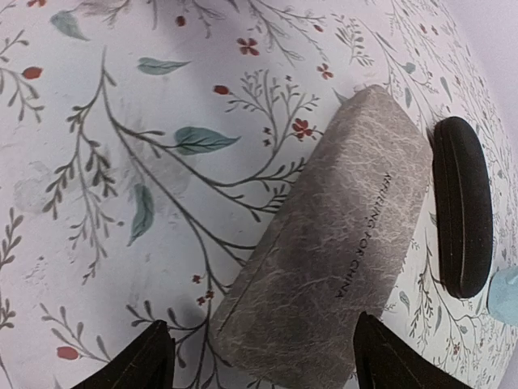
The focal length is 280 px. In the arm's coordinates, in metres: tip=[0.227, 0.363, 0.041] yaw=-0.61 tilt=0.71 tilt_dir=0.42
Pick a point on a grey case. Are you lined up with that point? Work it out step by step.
Grey case: pixel (324, 265)
Spot straight below the gripper: (263, 334)
Error right in the image: about 0.027 m
Error up in the image: about 0.025 m
Image right, in the arm's axes = (cos(yaw), sin(yaw)) = (cos(-0.61), sin(-0.61)) = (0.820, -0.573)
Image up, in the arm's axes = (-sin(yaw), cos(yaw)) = (0.573, 0.820)
Move = error right * image right + error up * image up = 0.027 * (0.820, -0.573) + 0.025 * (0.573, 0.820) = (0.036, 0.005) m
Goal = tip + move = (0.227, 0.363) + (0.036, 0.005) = (0.263, 0.368) m
Length of the move = sqrt(0.036^2 + 0.005^2) = 0.036 m
Lined up (within 0.02 m)? 0.036 >= 0.02, so no
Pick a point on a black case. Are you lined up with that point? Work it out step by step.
Black case: pixel (461, 180)
Spot straight below the gripper: (263, 334)
Error right in the image: about 0.176 m
Error up in the image: about 0.071 m
Image right, in the arm's axes = (cos(yaw), sin(yaw)) = (cos(-0.61), sin(-0.61)) = (0.820, -0.573)
Image up, in the arm's axes = (-sin(yaw), cos(yaw)) = (0.573, 0.820)
Move = error right * image right + error up * image up = 0.176 * (0.820, -0.573) + 0.071 * (0.573, 0.820) = (0.185, -0.043) m
Goal = tip + move = (0.227, 0.363) + (0.185, -0.043) = (0.412, 0.320) m
Length of the move = sqrt(0.185^2 + (-0.043)^2) = 0.190 m
Lined up (within 0.02 m)? 0.190 >= 0.02, so no
